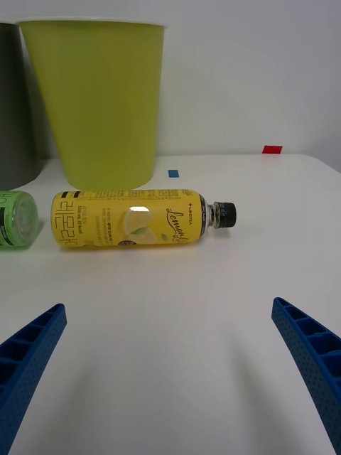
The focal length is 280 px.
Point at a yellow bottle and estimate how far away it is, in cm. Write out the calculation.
Pixel: (138, 217)
Endpoints: (51, 219), (236, 216)
Size in the image = sqrt((236 - 51)^2 + (219 - 216)^2) = 185 px
Actual size ≈ 20.5 cm
Distance = focal length * actual size / size in the image = 280 * 20.5 / 185 = 31.0 cm
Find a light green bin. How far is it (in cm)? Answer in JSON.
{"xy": [101, 97], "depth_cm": 36.7}
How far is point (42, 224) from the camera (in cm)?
37.3
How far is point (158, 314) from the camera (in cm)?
25.2
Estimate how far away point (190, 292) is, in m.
0.275
